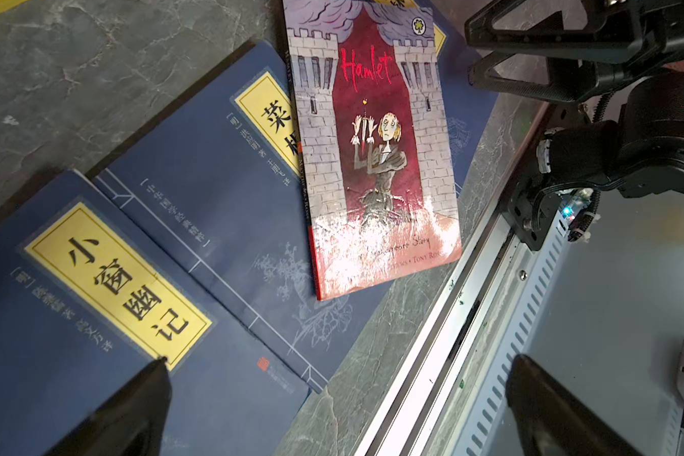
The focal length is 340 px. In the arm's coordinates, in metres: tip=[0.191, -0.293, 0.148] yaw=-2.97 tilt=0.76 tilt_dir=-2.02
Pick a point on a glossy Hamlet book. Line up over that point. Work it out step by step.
Glossy Hamlet book: pixel (382, 242)
Where the gripper would land: (231, 297)
Error right in the image ≈ 0.106 m
Error up in the image ≈ 0.028 m
Image right, in the arm's axes = (cos(yaw), sin(yaw)) = (cos(-2.97), sin(-2.97)) = (-0.985, -0.171)
Image up, in the arm's axes = (-sin(yaw), cos(yaw)) = (0.171, -0.985)
Move = error right · image right + error up · image up = 0.106 · (-0.985, -0.171) + 0.028 · (0.171, -0.985) = (-0.100, -0.046) m
Goal = tip + move = (0.191, -0.293) + (-0.100, -0.046) = (0.091, -0.339) m
Length of the move = √((-0.100)² + (-0.046)²) = 0.110 m
Lined up before the move (within 0.02 m)? 0.110 ≥ 0.02, so no
